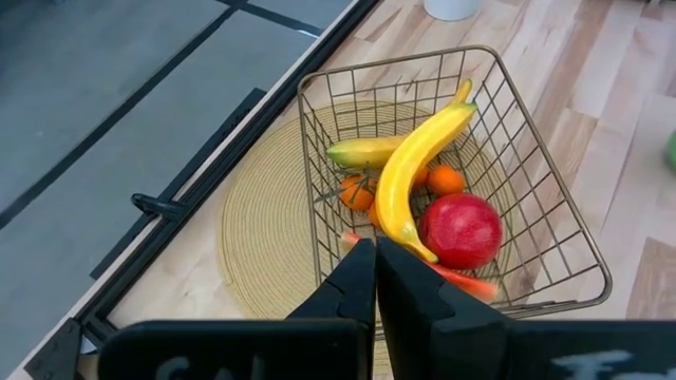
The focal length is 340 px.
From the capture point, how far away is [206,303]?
39.5cm

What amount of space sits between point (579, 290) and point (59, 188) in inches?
75.75

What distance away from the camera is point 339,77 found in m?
0.545

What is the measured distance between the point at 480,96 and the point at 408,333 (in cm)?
50.1

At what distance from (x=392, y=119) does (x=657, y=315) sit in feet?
1.220

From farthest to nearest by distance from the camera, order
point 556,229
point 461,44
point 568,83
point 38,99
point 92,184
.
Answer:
point 38,99 > point 92,184 > point 461,44 > point 568,83 > point 556,229

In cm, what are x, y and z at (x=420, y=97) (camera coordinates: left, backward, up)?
(-11.9, -51.1, 14.3)

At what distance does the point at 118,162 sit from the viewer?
1.560m

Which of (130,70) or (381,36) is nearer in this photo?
(381,36)

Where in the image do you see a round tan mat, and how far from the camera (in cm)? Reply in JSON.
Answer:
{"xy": [264, 228], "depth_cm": 43.3}

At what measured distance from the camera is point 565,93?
489mm

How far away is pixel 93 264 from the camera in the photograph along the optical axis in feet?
4.403

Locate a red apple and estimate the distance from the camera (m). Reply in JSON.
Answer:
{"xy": [463, 229], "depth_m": 0.337}

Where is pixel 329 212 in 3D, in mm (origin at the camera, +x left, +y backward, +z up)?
(16, -435, -24)

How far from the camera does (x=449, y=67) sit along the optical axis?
21.01 inches

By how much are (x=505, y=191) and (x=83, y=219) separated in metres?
1.652

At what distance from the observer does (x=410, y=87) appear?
522 millimetres

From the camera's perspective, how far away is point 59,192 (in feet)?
4.970

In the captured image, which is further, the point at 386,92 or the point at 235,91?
the point at 235,91
